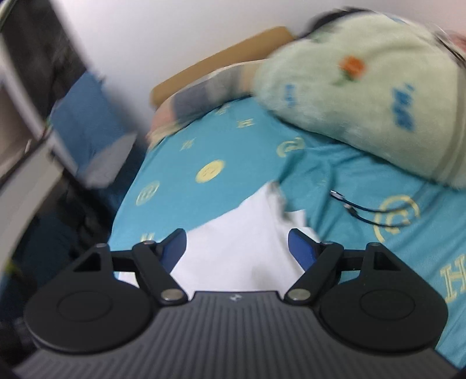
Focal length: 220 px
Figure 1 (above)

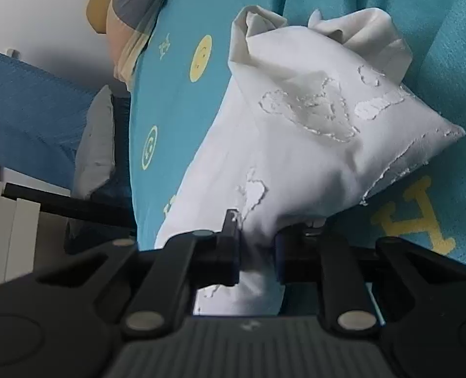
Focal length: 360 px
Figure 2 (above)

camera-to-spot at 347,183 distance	11 centimeters
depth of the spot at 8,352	5 centimeters
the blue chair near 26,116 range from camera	126 centimeters
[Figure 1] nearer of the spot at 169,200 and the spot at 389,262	The spot at 389,262
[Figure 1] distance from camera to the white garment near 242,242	28 centimeters
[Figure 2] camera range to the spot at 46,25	114 centimeters
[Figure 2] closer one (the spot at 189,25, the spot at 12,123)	The spot at 189,25
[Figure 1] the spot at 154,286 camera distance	6 centimeters
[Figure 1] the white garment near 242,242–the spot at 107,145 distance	121 centimeters
